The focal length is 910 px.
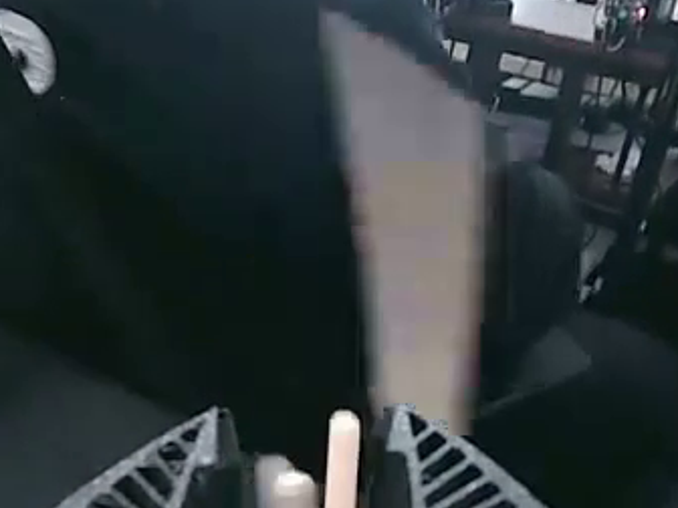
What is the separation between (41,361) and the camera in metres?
0.431

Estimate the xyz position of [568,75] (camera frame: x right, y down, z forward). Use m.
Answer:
(0.258, -0.202, 1.053)

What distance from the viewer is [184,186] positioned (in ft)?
1.506

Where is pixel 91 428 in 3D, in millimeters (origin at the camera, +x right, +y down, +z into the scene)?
(-108, 76, 394)

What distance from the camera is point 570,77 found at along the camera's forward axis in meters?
1.047

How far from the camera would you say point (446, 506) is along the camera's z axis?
0.103 metres

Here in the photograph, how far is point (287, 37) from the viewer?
45.9 centimetres

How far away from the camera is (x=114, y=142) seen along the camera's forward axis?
0.451 metres

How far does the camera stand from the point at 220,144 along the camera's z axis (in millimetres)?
457

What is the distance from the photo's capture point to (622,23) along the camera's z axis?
3.230ft

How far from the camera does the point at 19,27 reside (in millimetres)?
441
